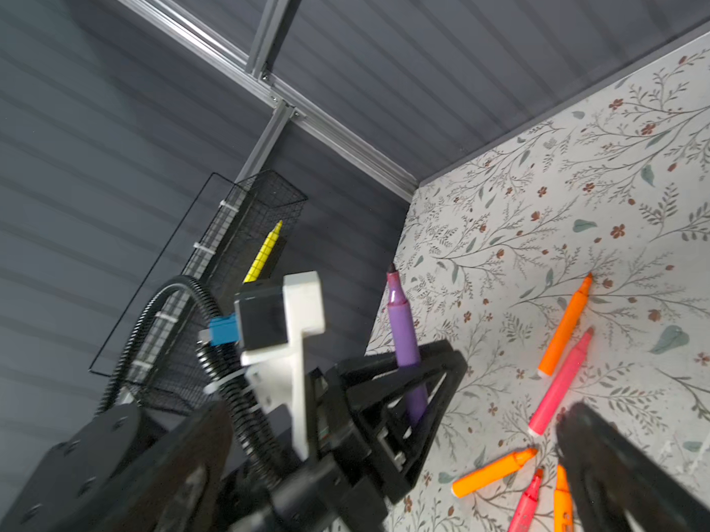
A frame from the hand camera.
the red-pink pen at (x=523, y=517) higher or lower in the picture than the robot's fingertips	lower
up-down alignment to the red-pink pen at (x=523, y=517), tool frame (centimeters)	down 29.4
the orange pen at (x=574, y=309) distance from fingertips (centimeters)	35.1
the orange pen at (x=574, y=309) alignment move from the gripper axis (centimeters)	right 20.3; down 16.0
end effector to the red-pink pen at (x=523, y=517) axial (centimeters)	11.3
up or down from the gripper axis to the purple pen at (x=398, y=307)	down
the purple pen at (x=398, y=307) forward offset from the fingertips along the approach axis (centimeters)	11.0
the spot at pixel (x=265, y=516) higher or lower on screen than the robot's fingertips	lower
